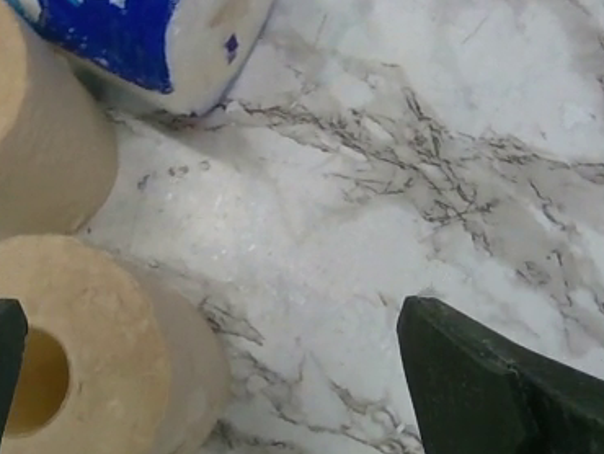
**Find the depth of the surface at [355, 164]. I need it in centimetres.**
34.6

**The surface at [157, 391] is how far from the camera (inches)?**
8.8

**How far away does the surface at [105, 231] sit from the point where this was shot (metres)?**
0.349

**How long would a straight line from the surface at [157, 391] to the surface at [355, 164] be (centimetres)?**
17.2

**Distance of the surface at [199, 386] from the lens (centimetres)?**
25.7

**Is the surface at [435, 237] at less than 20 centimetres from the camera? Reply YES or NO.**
NO

